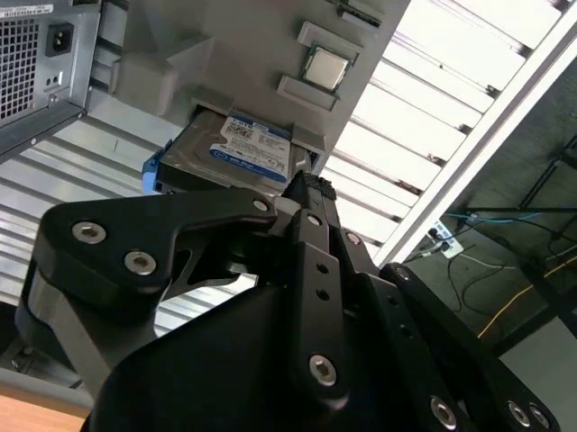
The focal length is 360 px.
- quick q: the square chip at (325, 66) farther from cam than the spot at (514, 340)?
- no
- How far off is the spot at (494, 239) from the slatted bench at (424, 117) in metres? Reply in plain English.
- Straight-line distance, the slatted bench at (424, 117) to the spot at (494, 239): 1.214 m.
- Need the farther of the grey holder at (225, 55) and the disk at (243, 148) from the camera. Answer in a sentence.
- Of the pair the grey holder at (225, 55) and the disk at (243, 148), the one farther out is the grey holder.
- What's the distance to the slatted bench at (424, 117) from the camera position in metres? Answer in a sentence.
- From where the picture was taken, the slatted bench at (424, 117) is about 0.350 m away.
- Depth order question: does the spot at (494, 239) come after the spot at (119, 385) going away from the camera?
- yes
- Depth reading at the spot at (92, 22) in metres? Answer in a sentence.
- The depth of the spot at (92, 22) is 0.307 m.
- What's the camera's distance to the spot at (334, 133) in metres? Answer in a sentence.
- The z-distance from the camera to the spot at (334, 133) is 0.356 m.
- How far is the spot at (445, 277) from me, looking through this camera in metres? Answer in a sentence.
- The distance from the camera to the spot at (445, 277) is 1.517 m.
